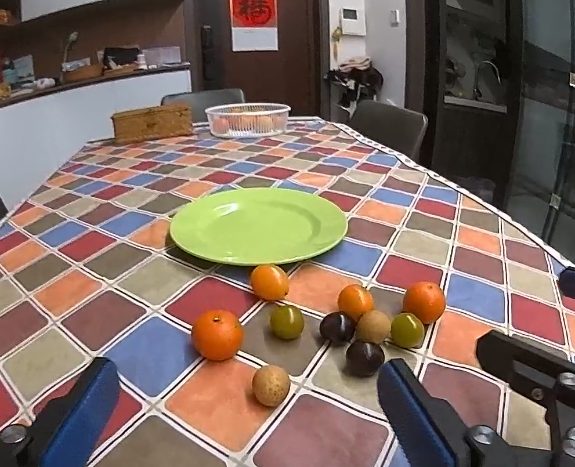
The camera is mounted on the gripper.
1. At what distance from the camera does the table at (508, 239) appear? Measure in centimeters.
46.3 cm
2. What distance separates the plate at (194, 230) from the camera? Measure in centimeters.
43.1 cm
3. How far is the tan fruit at (271, 384) from where the picture was taken? Measure in centimeters.
21.6 cm
4. Need depth of pixel (340, 53) from the camera. Measure in centimeters.
234.8 cm
5. What distance separates pixel (501, 109) from the camera? Measure in centimeters.
224.5 cm
6. Which object, pixel (422, 35) or pixel (408, 315), has more distance to the camera?
pixel (422, 35)
